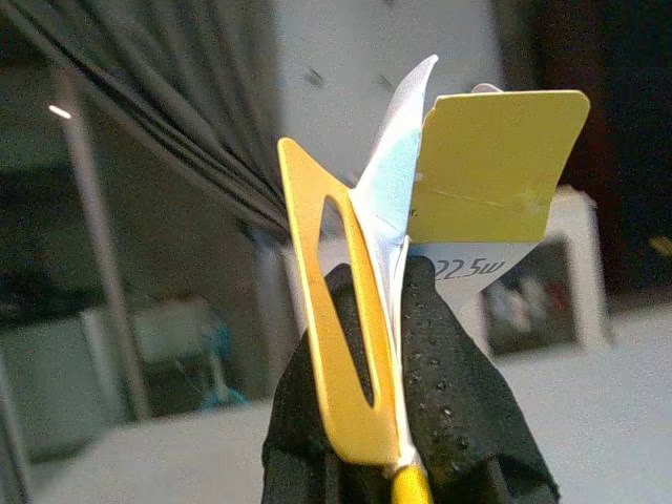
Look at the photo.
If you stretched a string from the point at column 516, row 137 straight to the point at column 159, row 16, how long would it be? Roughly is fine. Close to 50 inches.
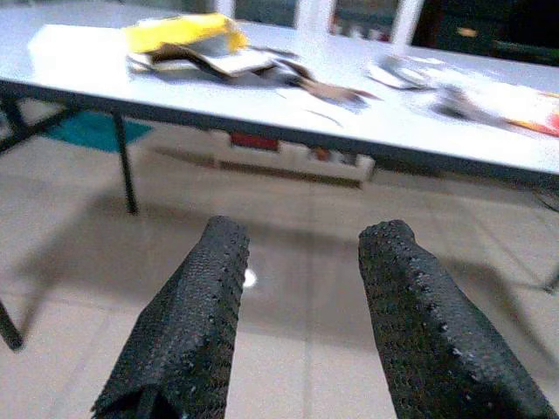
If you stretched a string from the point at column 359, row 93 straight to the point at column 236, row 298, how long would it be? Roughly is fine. Close to 19 inches.
